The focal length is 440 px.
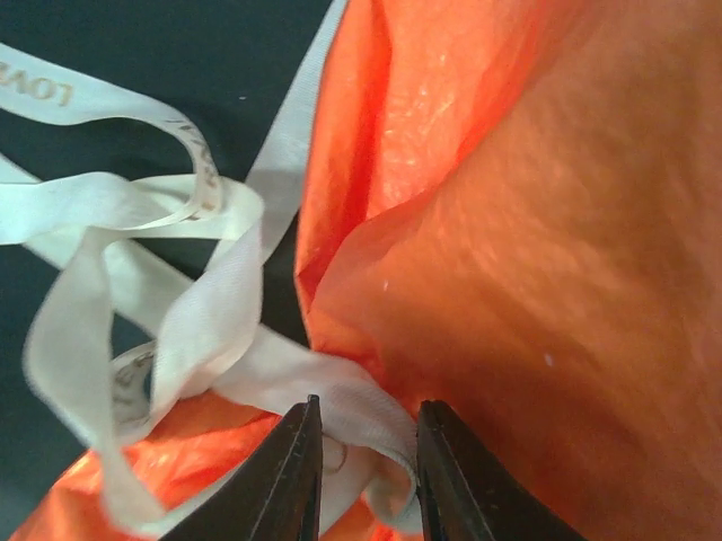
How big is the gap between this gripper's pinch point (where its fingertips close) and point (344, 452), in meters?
0.018

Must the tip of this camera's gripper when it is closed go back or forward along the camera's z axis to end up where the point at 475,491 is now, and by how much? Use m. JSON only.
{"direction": "back", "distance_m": 0.038}

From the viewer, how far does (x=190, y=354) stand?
12.9 centimetres

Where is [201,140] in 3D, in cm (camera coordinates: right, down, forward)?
(-6.0, -5.1, 17.1)

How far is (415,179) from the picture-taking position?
148mm

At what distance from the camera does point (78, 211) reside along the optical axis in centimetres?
16.1

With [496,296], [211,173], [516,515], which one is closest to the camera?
[516,515]

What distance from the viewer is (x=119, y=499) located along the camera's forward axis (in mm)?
124

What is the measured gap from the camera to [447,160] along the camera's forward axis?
0.476 ft

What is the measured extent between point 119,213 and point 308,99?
0.085 meters

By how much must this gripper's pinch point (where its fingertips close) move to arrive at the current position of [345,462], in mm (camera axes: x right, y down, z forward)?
(-5, 14, 13)

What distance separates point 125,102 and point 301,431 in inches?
6.48

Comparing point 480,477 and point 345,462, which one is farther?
point 345,462

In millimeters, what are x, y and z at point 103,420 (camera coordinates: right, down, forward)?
(-73, 43, 127)

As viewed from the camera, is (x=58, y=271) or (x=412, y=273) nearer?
(x=412, y=273)

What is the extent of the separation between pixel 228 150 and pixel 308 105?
0.122ft

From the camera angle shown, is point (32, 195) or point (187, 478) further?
point (32, 195)

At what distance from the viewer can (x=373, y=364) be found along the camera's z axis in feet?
0.399

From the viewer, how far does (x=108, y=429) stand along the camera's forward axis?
0.126m

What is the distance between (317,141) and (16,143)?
0.431 feet

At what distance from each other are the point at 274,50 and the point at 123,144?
73 millimetres

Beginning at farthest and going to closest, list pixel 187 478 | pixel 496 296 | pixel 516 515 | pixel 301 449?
pixel 187 478
pixel 496 296
pixel 301 449
pixel 516 515

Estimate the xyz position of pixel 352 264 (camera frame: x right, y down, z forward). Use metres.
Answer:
(-0.001, -0.002, 0.127)

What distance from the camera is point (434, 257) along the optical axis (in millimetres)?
112

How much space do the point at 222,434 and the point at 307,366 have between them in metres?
0.042

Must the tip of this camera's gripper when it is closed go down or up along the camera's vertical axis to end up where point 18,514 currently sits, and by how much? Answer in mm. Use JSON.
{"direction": "down", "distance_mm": 62}

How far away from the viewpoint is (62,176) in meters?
0.179
